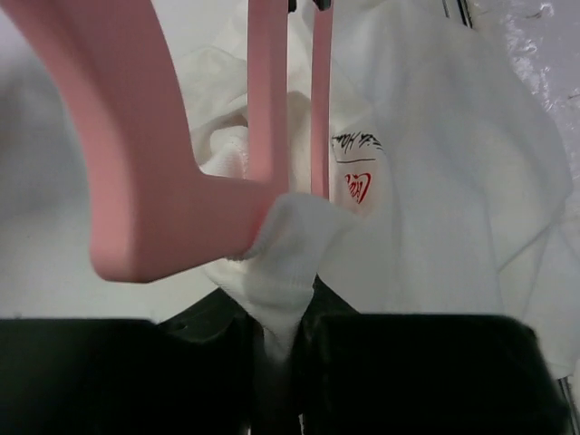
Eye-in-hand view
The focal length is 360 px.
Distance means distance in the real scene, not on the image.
Distance (pixel (x=408, y=266), pixel (x=384, y=190))	55 millimeters.
straight-line distance pixel (x=391, y=188) to pixel (x=4, y=252)	414 millimeters.
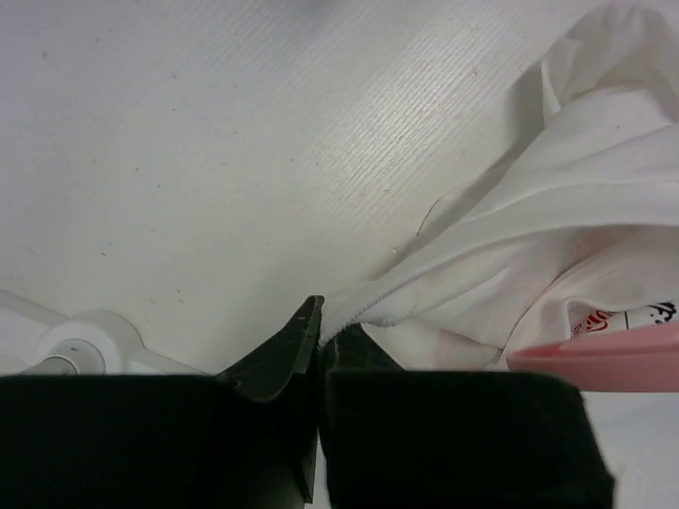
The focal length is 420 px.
Distance (pixel (x=321, y=195), pixel (x=38, y=304))	201 millimeters.
straight-line distance pixel (x=446, y=153) to pixel (x=184, y=87)	174 millimeters.
